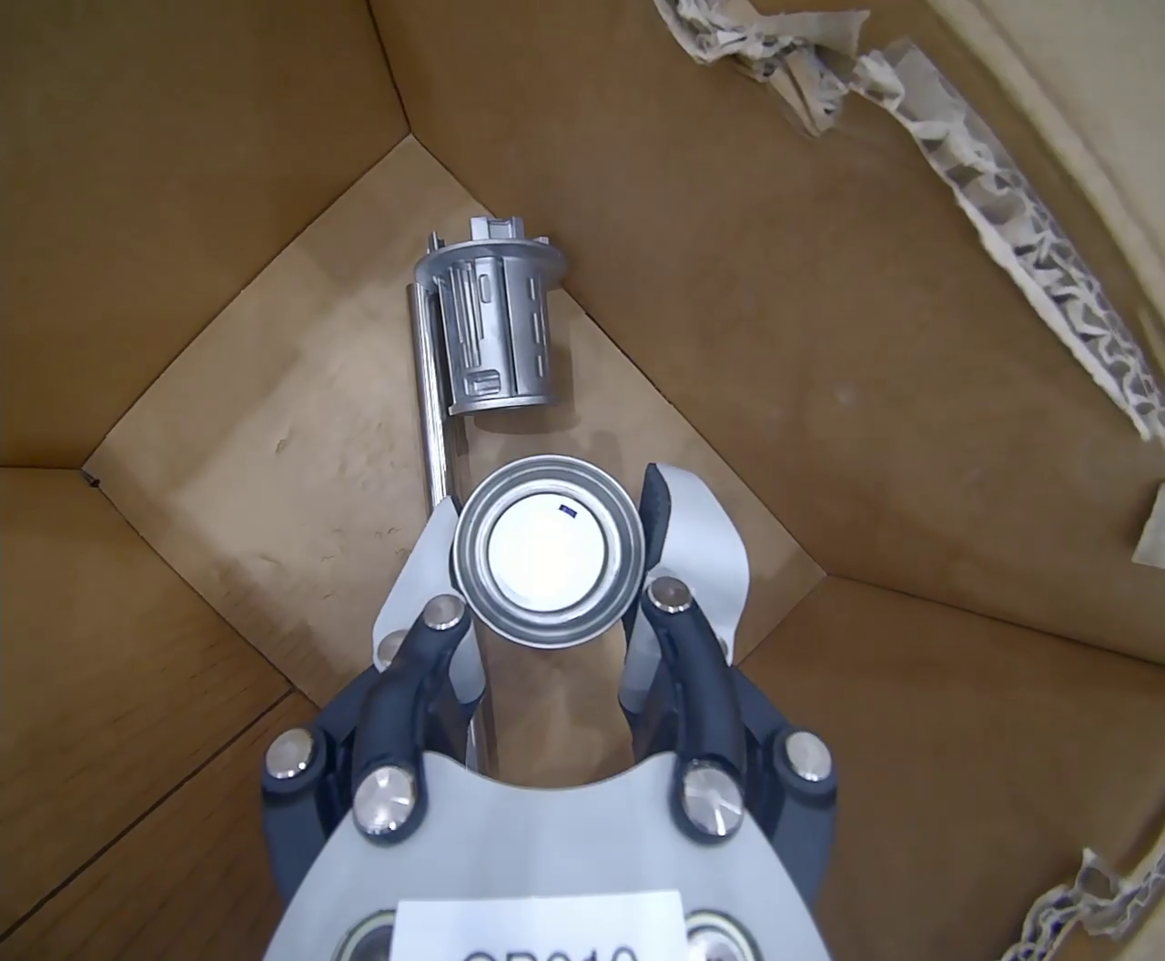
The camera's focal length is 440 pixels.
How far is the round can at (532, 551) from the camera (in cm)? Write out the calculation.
Physical span ≈ 4.0 cm
Edges: (452, 551), (644, 551)
Span in the image = 644 - 452 = 192 px
Distance from the camera = focal length × physical span / span in the image = 440 × 4.0 / 192 = 9.2 cm
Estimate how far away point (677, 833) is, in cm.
6.1
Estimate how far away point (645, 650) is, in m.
0.086
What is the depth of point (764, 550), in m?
0.215
